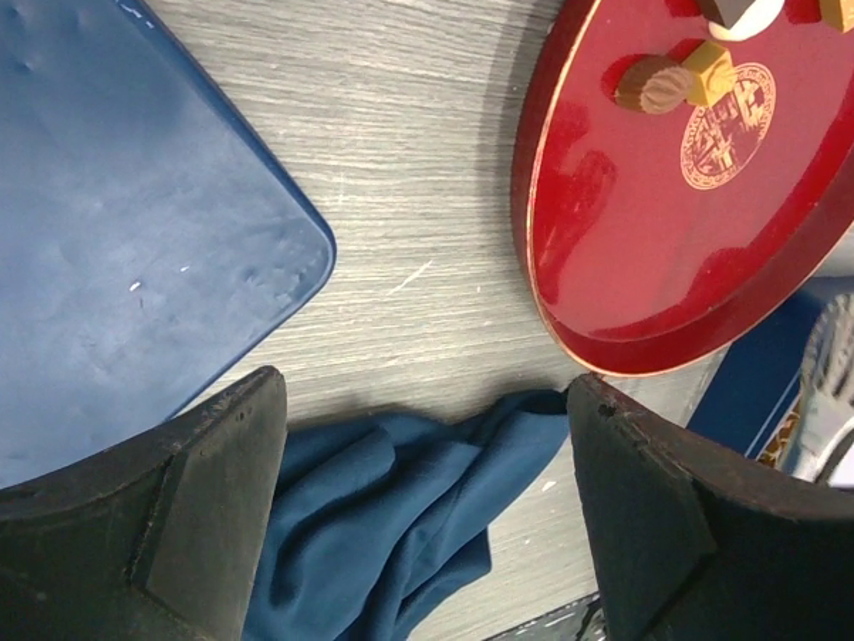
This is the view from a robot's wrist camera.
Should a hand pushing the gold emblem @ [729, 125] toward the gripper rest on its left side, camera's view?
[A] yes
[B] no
B
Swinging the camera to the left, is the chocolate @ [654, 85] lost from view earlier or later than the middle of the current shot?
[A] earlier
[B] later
A
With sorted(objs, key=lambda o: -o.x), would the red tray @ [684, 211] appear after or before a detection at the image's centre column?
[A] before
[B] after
A
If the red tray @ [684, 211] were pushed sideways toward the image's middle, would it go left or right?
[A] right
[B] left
B
